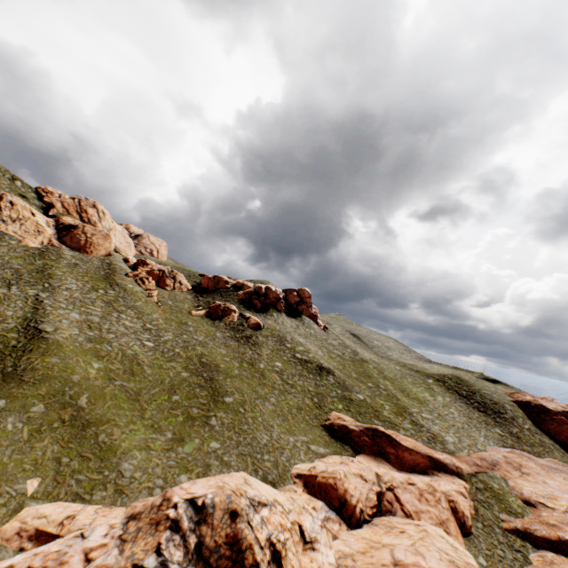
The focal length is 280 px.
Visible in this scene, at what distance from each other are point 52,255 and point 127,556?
50923mm

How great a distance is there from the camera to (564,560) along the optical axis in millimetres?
27156

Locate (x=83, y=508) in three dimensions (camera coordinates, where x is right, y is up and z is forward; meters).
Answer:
(-13.62, -15.25, 19.33)

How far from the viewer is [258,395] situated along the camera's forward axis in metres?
38.4

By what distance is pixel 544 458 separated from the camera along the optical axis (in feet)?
150

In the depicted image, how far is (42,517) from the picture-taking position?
18.0 meters

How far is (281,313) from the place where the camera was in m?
66.1

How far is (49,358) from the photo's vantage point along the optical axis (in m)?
29.2

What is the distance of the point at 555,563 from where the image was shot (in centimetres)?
2661

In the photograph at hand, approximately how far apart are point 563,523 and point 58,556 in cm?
4555

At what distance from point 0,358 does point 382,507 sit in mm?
39247

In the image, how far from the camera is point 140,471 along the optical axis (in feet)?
76.1

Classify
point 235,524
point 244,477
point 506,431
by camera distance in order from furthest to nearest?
point 506,431 → point 244,477 → point 235,524

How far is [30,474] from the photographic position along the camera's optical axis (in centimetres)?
2023

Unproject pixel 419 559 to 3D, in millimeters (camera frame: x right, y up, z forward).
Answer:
(9092, -18512, 19078)

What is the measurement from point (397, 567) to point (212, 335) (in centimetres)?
3902

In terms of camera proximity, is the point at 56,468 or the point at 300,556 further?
the point at 56,468

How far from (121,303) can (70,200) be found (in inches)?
1822

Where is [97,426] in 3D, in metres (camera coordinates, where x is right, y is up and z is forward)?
(-16.73, -12.76, 25.44)

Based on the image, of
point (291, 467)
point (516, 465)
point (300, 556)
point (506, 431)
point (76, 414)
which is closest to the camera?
point (300, 556)

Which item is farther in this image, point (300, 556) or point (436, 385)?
point (436, 385)

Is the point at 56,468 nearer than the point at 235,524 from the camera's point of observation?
No

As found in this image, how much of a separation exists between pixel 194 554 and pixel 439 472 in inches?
1265
